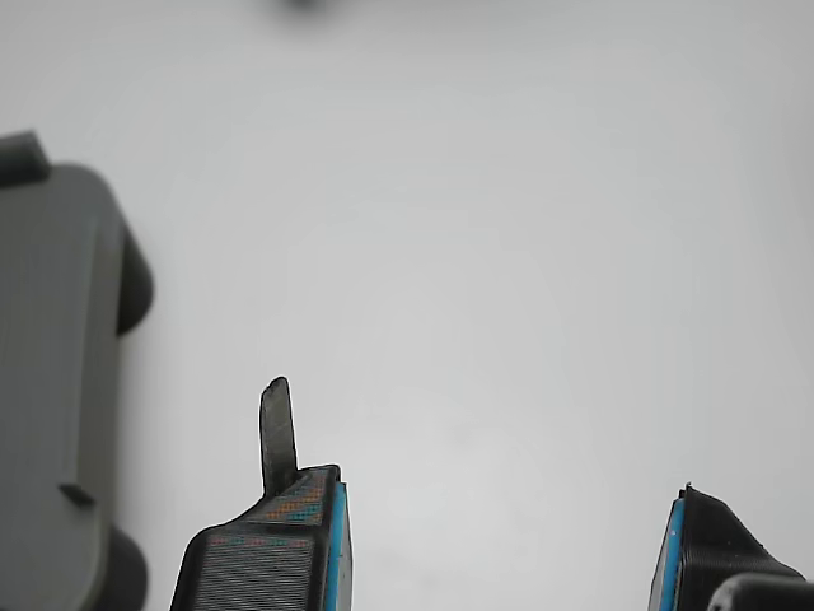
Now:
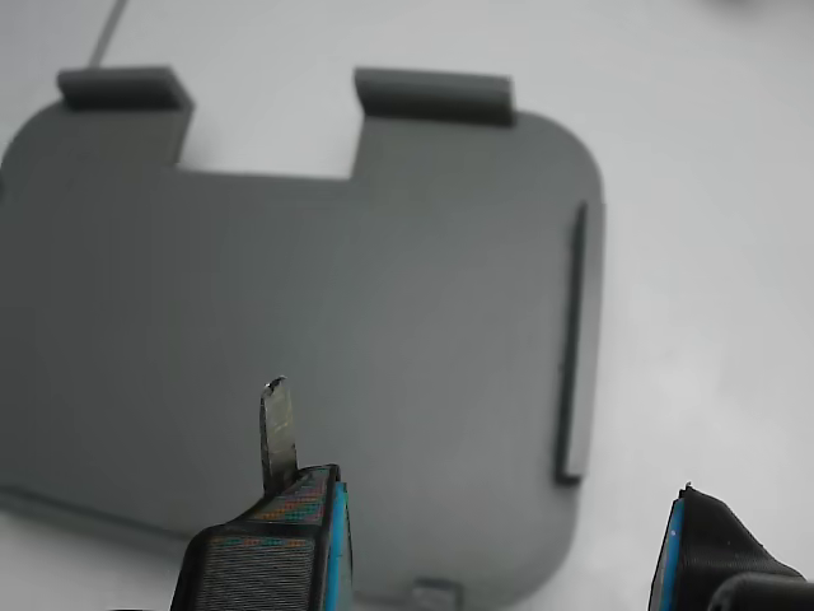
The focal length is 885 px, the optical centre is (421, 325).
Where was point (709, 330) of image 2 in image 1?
[263, 353]
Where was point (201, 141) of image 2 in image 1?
out of view
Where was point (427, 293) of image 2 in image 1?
out of view
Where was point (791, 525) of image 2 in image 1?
[386, 532]
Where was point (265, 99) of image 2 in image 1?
out of view
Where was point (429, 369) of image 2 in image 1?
out of view
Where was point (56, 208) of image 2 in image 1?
out of view
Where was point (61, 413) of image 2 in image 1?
out of view
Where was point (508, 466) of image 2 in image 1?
[37, 490]
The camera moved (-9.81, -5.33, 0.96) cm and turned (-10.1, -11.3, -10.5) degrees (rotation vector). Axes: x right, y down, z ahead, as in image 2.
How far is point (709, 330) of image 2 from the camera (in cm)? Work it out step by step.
Same point in image 1: (263, 353)
Lens distortion: too large to triangulate
Estimated depth ≈ 31.4 cm
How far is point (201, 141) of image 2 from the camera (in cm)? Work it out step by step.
Same point in image 1: out of view, so can't triangulate
Estimated depth ≈ 36.4 cm
